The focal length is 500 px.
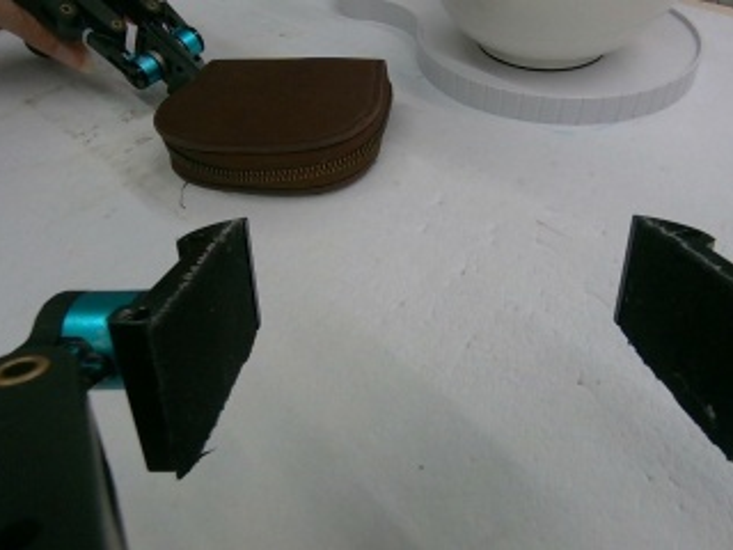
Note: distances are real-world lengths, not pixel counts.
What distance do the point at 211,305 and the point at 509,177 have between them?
172 mm

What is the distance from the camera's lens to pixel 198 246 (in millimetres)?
96

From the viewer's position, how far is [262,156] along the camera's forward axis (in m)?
0.212

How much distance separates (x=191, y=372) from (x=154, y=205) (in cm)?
17.0

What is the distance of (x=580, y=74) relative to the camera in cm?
26.0

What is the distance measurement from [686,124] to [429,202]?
0.482 ft

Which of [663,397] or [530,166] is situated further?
[530,166]

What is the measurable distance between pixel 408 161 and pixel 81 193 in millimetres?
156

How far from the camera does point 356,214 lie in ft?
0.716

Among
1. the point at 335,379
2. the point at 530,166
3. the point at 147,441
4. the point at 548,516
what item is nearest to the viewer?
the point at 147,441

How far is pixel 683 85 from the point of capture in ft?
0.854

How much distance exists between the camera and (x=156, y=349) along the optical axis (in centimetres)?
7.3

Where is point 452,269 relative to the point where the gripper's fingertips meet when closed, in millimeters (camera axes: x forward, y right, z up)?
(80, 18, 9)

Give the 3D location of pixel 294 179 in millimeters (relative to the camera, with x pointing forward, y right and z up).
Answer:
(218, -31, 41)

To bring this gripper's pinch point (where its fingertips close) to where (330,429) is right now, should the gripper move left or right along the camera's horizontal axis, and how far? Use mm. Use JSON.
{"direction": "left", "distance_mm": 27}

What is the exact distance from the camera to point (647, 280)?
0.325ft

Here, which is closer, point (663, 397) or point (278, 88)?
point (663, 397)

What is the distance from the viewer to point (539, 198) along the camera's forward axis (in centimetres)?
21.6

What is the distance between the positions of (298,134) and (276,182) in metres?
0.023

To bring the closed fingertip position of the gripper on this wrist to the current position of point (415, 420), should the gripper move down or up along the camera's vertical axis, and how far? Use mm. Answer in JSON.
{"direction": "down", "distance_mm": 38}

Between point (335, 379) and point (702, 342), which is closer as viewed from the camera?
point (702, 342)

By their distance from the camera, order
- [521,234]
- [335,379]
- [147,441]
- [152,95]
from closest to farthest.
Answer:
[147,441] < [335,379] < [521,234] < [152,95]

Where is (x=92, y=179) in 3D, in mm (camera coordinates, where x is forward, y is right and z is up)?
(250, -133, 46)

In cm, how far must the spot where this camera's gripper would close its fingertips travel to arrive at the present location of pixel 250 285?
4.2

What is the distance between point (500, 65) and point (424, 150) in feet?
0.250

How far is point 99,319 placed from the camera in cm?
8.1

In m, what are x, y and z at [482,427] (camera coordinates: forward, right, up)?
(0.148, 0.035, -0.046)
